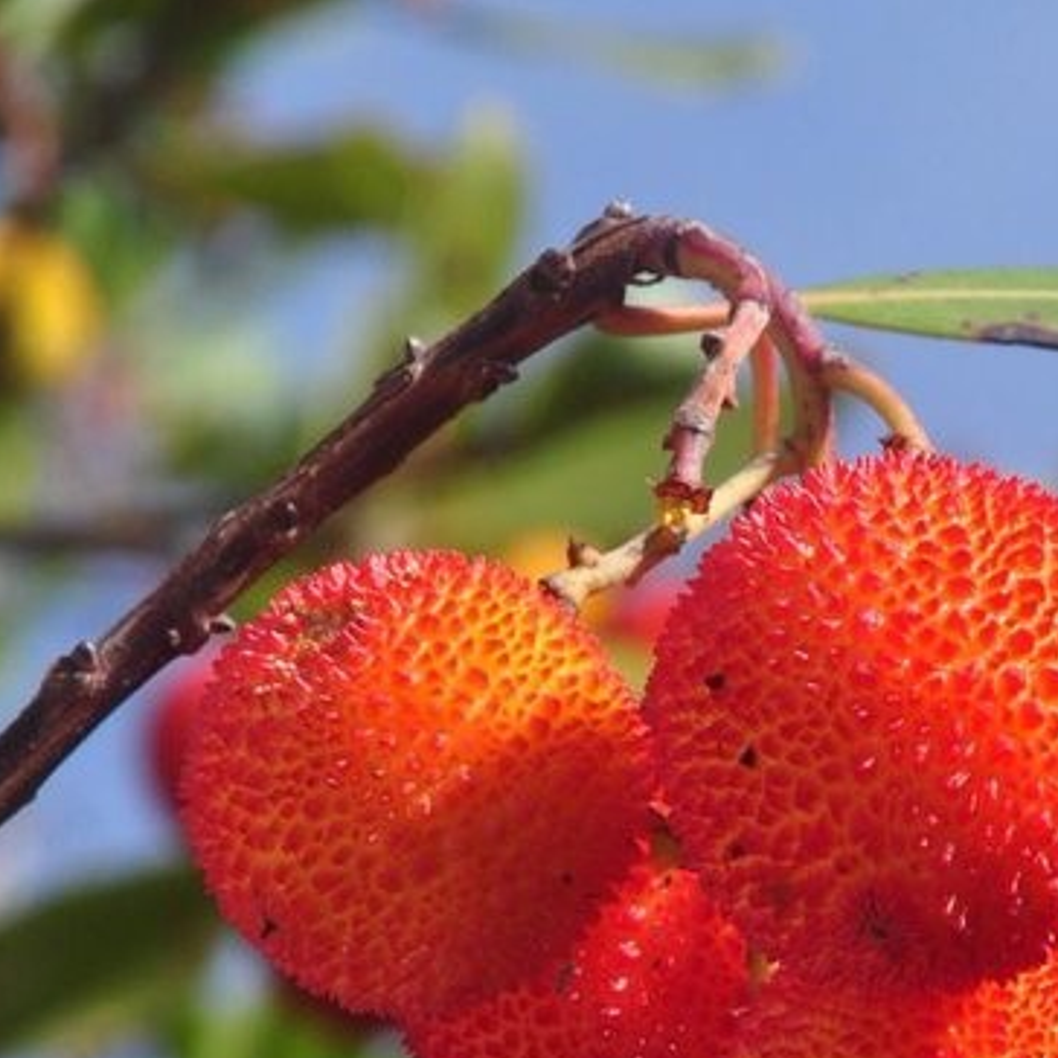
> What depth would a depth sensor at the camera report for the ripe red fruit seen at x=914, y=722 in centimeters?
18.8 cm
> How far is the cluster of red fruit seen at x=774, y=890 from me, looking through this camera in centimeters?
19.1 cm
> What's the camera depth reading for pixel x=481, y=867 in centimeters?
19.2 cm
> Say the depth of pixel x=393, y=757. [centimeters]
19.4 cm
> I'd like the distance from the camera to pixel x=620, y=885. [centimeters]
19.8 cm
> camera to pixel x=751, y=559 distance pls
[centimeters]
19.2 cm
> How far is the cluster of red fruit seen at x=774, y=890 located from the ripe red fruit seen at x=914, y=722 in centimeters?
1.0 cm
